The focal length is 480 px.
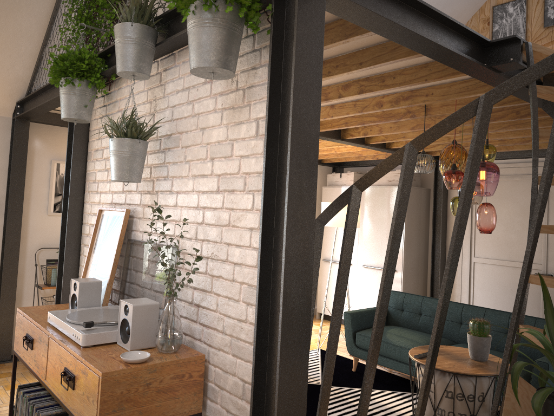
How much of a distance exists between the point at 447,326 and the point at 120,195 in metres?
3.43

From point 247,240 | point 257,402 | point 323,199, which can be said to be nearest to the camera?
point 257,402

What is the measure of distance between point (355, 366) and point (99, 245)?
10.2 feet

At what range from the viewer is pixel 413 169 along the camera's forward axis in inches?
60.5

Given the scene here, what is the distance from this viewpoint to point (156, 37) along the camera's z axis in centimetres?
238

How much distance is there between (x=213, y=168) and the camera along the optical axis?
2.08 metres

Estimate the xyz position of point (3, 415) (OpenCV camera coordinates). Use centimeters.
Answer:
(-197, 164, 346)

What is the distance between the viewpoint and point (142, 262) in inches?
98.4

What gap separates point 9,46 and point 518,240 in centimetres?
570

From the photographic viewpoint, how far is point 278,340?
60.4 inches

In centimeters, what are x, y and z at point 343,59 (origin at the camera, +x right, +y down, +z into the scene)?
(38, -74, 276)

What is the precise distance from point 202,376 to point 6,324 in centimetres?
354

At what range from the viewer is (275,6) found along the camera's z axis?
169 cm

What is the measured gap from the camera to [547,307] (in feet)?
4.66

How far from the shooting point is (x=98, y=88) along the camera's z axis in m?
2.97

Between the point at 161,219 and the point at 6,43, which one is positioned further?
the point at 6,43

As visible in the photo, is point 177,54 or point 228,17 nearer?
point 228,17

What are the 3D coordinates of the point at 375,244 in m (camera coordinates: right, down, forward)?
(1.33, 0.77, 6.51)

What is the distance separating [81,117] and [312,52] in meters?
1.87

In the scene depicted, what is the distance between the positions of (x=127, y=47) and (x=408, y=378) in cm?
406

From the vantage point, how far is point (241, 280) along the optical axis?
187 cm

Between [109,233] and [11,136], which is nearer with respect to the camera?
[109,233]

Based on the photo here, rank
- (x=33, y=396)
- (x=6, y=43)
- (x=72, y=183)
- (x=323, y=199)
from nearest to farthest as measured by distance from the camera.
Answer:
(x=33, y=396) < (x=72, y=183) < (x=6, y=43) < (x=323, y=199)
